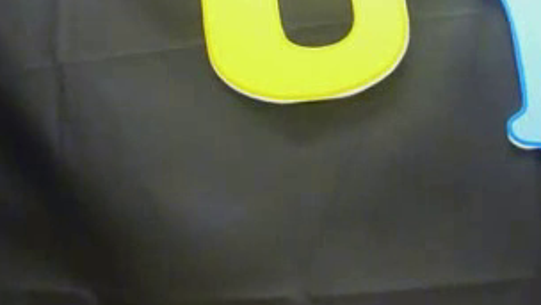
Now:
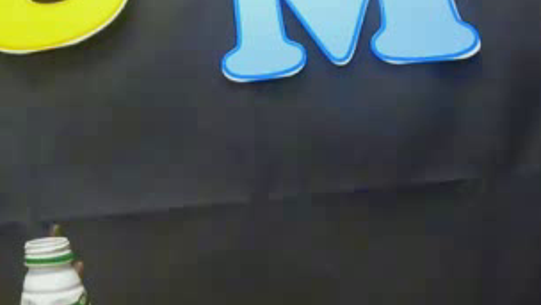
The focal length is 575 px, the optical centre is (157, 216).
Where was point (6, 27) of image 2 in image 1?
[262, 72]
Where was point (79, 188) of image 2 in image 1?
[352, 259]
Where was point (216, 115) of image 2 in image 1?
[497, 183]
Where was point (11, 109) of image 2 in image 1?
[268, 167]
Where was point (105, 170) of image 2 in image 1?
[393, 241]
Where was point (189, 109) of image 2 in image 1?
[468, 176]
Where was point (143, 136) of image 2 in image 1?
[435, 204]
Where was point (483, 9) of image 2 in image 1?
out of view
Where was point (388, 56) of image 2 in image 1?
out of view
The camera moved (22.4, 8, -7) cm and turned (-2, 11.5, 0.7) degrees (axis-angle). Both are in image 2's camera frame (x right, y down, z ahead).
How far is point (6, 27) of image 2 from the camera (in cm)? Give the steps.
In image 1: (262, 72)
Lens distortion: too large to triangulate
Estimated depth ~ 80.5 cm
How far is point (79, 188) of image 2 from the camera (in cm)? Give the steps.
In image 1: (352, 259)
Lens distortion: too large to triangulate
Estimated depth ~ 78.9 cm
